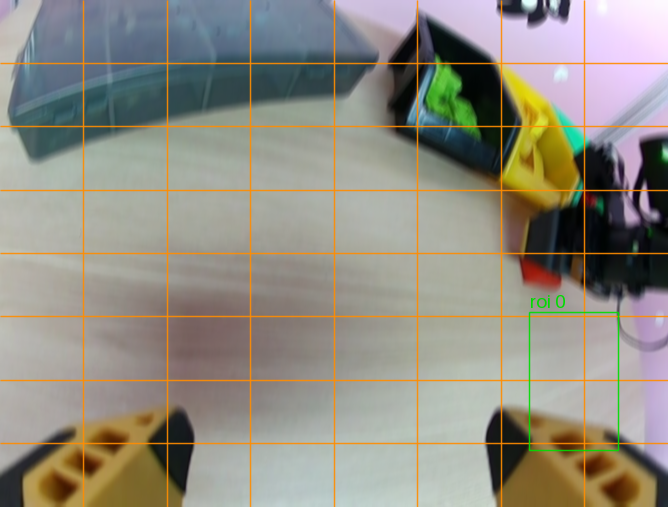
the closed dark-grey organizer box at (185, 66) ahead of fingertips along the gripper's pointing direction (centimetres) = 16.0
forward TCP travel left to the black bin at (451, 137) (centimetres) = 24.9
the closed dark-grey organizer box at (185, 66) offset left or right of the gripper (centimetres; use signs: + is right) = -9.8
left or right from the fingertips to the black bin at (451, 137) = right
